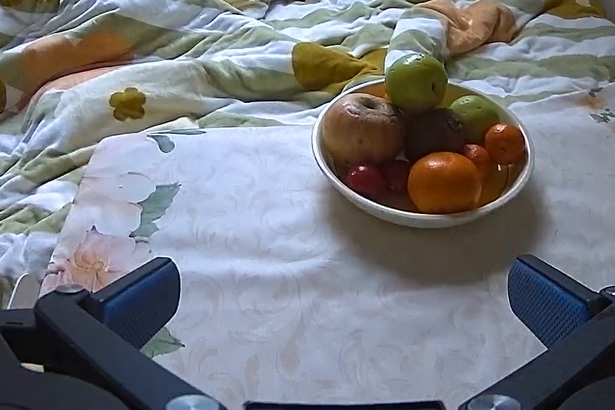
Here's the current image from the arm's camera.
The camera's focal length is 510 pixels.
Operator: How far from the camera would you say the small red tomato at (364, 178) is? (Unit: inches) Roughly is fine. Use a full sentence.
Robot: The small red tomato at (364, 178) is at a depth of 16 in.
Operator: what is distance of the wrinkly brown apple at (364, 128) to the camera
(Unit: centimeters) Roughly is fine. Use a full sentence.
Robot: Along the camera's viewing axis, the wrinkly brown apple at (364, 128) is 41 cm out.
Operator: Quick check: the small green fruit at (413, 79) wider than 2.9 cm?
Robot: Yes.
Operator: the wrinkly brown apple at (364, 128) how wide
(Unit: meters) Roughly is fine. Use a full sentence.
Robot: The wrinkly brown apple at (364, 128) is approximately 0.07 m in width.
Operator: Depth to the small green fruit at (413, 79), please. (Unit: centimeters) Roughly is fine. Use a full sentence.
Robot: The z-distance from the camera to the small green fruit at (413, 79) is 42 cm.
